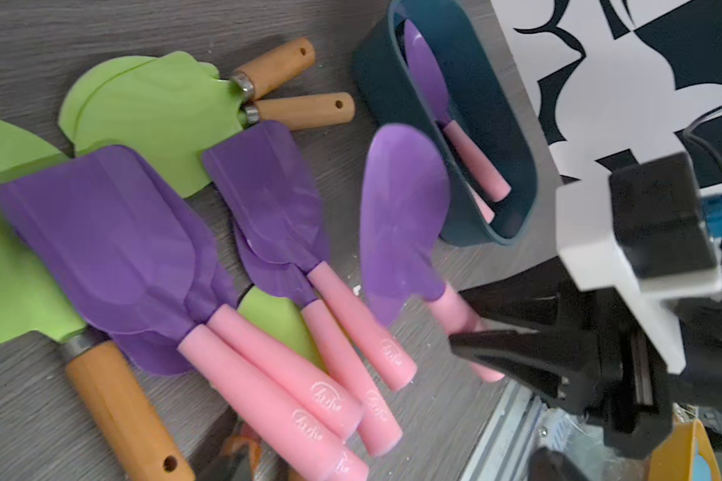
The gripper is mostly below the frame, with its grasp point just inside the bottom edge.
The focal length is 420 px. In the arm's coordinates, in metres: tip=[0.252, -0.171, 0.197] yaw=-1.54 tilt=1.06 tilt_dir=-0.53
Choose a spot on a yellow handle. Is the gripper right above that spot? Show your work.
Yellow handle: pixel (136, 433)
Spot straight below the gripper: (164, 444)
Offset right in the picture ≈ -0.013 m
Offset up in the picture ≈ 0.004 m
Picture right, in the arm's axes = (cos(yaw), sin(yaw)) = (cos(-1.54), sin(-1.54)) = (0.031, -1.000)
Picture up, in the arm's axes = (-sin(yaw), cos(yaw)) = (1.000, 0.031)
Move = offset right × picture right + offset up × picture up = -0.013 × (0.031, -1.000) + 0.004 × (1.000, 0.031) = (0.004, 0.013) m
New position = tip + move = (0.252, -0.171) + (0.004, 0.013) = (0.256, -0.158) m
Distance to move = √(0.004² + 0.013²) = 0.014 m
Lined up (within 0.02 m)? 0.014 < 0.02, so yes
